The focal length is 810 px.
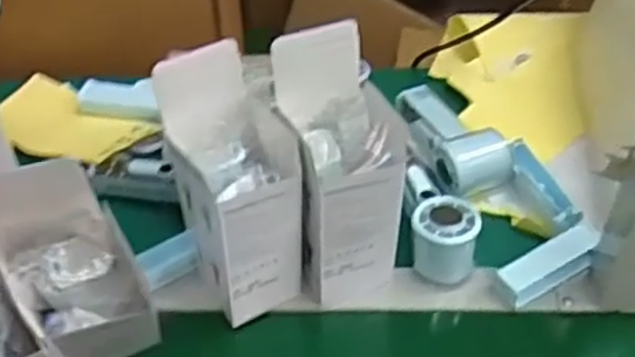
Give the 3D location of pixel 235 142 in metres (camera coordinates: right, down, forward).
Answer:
(-0.065, -0.029, 0.633)

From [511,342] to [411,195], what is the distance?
0.750 feet

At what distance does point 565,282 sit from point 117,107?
499 millimetres

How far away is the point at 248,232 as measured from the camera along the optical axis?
65.0 centimetres

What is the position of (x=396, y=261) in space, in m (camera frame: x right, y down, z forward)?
(0.069, 0.074, 0.735)

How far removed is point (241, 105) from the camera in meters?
0.626

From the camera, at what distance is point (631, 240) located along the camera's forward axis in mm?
683

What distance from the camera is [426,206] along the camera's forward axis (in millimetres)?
729

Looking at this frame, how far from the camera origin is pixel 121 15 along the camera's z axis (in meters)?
0.915

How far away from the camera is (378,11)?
1.529 metres

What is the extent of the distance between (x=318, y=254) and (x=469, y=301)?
156 mm

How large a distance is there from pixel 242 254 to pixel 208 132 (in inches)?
4.35

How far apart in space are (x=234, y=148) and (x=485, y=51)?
409 millimetres

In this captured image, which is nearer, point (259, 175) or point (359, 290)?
point (259, 175)

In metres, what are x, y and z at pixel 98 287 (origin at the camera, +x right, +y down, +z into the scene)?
(-0.146, 0.073, 0.526)

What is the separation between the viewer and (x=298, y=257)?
70.6cm

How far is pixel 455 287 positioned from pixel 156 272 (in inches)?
10.61

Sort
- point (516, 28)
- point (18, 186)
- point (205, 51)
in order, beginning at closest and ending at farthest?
point (18, 186), point (205, 51), point (516, 28)

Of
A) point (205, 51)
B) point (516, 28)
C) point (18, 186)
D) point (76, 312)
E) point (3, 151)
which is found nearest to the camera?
point (18, 186)

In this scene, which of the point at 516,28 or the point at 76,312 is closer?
the point at 76,312

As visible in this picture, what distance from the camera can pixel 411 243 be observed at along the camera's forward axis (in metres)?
0.746

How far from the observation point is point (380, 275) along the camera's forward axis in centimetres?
72.5

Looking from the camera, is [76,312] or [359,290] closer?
[76,312]
